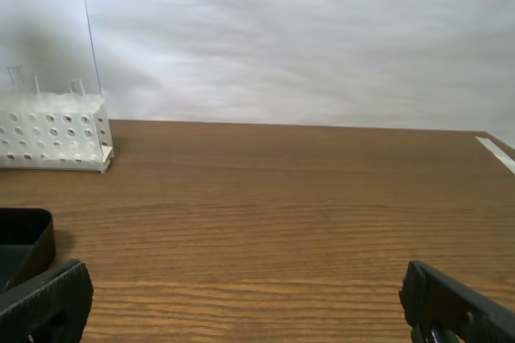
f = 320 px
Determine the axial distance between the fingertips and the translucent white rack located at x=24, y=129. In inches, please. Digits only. 11.5
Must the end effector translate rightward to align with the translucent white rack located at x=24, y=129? No.
